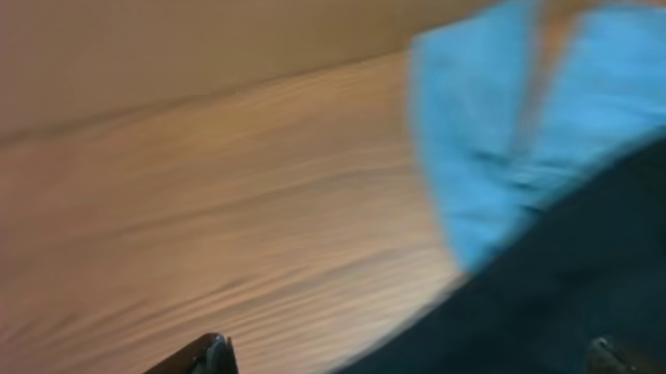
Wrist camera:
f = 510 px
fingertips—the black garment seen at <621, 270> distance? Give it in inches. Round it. 17 inches.
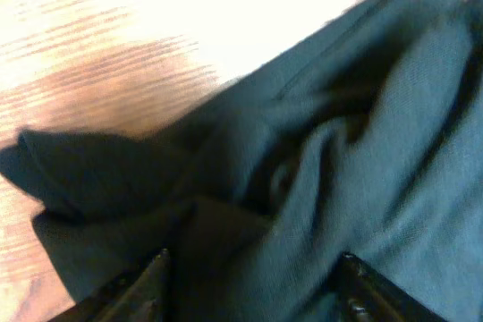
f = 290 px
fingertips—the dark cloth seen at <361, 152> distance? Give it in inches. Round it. 2 inches.
